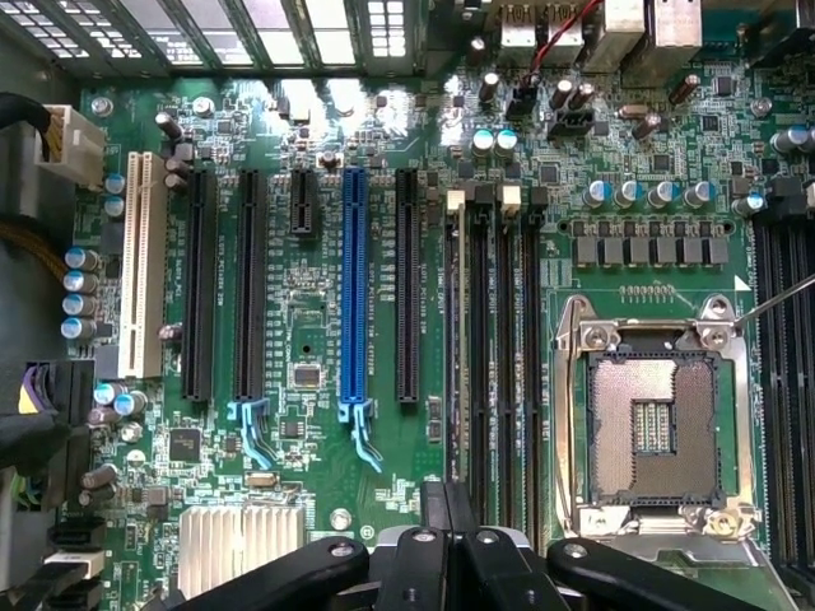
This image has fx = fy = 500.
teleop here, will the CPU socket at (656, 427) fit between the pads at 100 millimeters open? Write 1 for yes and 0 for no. 1
